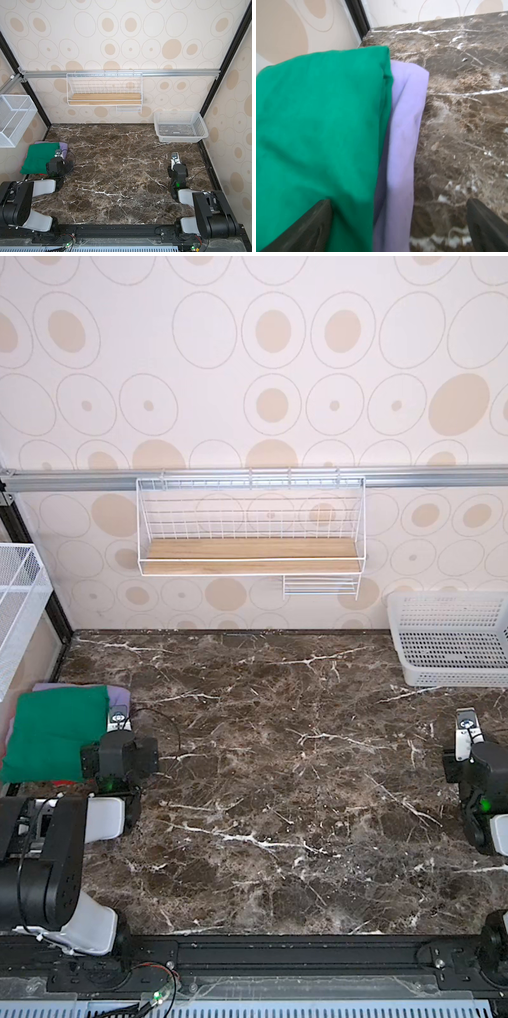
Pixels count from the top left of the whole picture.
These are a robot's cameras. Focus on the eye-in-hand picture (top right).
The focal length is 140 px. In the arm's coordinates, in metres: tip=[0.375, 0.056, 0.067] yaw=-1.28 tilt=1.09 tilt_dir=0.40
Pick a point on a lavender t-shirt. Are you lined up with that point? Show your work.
Lavender t-shirt: pixel (405, 131)
Spot straight below the gripper: (403, 209)
Offset right in the picture ≈ 0.005 m
Offset up in the picture ≈ 0.062 m
Picture right, in the arm's axes = (cos(yaw), sin(yaw)) = (cos(-1.28), sin(-1.28)) = (0.287, -0.958)
Picture up, in the arm's axes = (-sin(yaw), cos(yaw)) = (0.958, 0.287)
Move = offset right × picture right + offset up × picture up = 0.005 × (0.287, -0.958) + 0.062 × (0.958, 0.287) = (0.061, 0.013) m
Goal = tip + move = (0.375, 0.056) + (0.061, 0.013) = (0.436, 0.069) m
Distance to move = √(0.061² + 0.013²) = 0.062 m
Lined up (within 0.02 m)? 0.062 ≥ 0.02, so no
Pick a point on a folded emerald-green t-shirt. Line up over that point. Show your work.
Folded emerald-green t-shirt: pixel (296, 141)
Spot straight below the gripper: (403, 209)
Offset right in the picture ≈ -0.083 m
Offset up in the picture ≈ 0.045 m
Picture right, in the arm's axes = (cos(yaw), sin(yaw)) = (cos(-1.28), sin(-1.28)) = (0.287, -0.958)
Picture up, in the arm's axes = (-sin(yaw), cos(yaw)) = (0.958, 0.287)
Move = offset right × picture right + offset up × picture up = -0.083 × (0.287, -0.958) + 0.045 × (0.958, 0.287) = (0.019, 0.092) m
Goal = tip + move = (0.375, 0.056) + (0.019, 0.092) = (0.394, 0.148) m
Distance to move = √(0.019² + 0.092²) = 0.094 m
Already lined up (within 0.02 m)? 0.094 ≥ 0.02, so no
